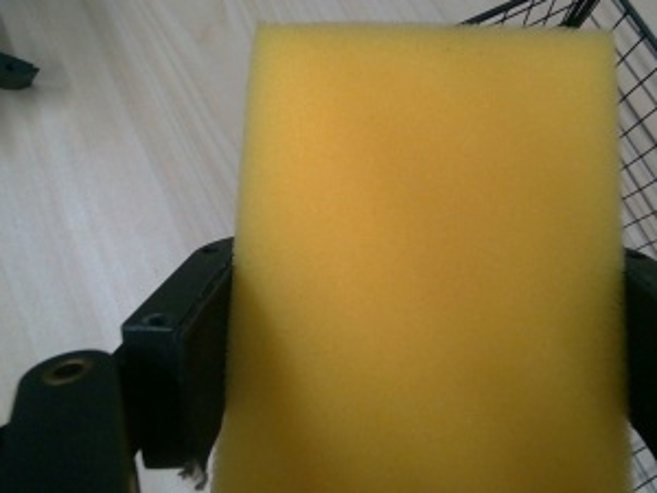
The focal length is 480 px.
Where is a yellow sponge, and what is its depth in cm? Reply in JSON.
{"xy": [423, 377], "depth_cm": 7.9}
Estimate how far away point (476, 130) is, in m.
0.083
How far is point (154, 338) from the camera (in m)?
0.064
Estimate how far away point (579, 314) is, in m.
0.080
